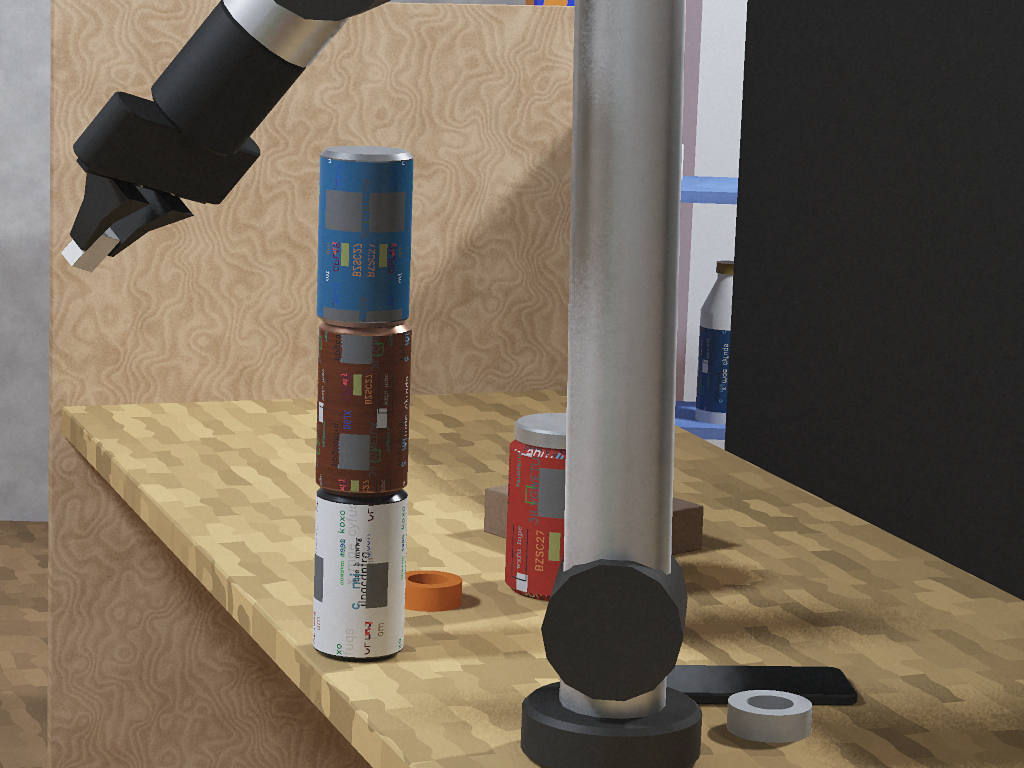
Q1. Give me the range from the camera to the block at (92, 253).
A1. about 5.7 feet

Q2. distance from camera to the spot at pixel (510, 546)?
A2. about 7.1 feet

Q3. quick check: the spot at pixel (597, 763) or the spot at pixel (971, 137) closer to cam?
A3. the spot at pixel (597, 763)

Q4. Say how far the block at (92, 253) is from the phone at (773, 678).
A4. about 1.9 feet

